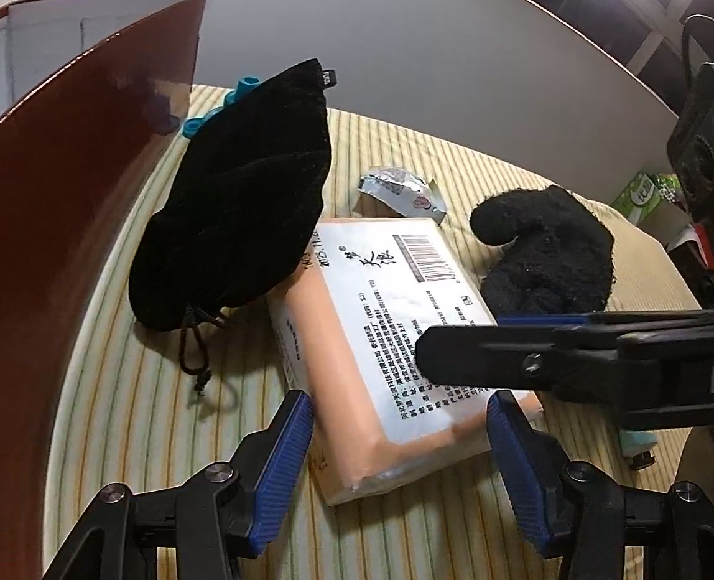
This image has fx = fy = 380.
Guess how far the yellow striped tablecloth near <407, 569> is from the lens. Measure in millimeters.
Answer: ~116 millimeters
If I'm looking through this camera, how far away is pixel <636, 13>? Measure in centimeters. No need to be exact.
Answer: ~97 centimeters
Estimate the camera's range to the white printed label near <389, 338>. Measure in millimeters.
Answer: ~135 millimeters
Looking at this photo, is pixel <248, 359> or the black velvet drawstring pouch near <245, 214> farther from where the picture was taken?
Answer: pixel <248, 359>
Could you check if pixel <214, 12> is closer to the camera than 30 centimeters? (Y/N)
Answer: N
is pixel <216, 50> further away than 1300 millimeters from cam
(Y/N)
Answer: N
